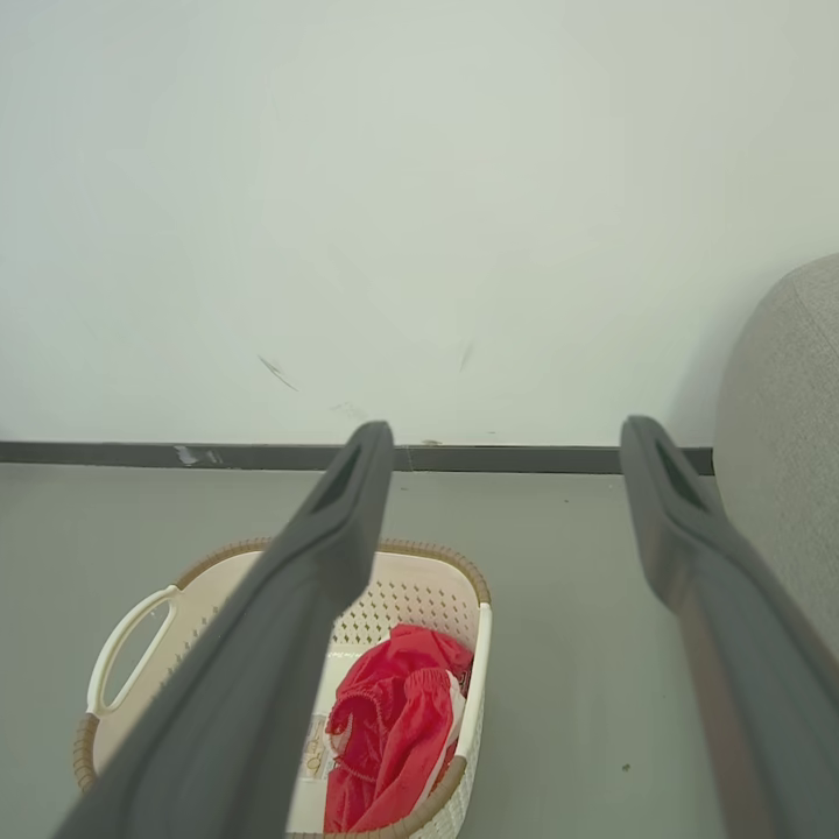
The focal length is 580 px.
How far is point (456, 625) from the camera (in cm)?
55.0
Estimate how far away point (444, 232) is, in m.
0.599
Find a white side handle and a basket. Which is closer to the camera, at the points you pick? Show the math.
White side handle: at (99, 709), depth ≈ 41.7 cm
Basket: at (425, 590), depth ≈ 53.8 cm
Depths: 41.7 < 53.8
Closer: white side handle
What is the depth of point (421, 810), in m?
0.350
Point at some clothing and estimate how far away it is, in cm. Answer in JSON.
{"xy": [379, 714], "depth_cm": 46.1}
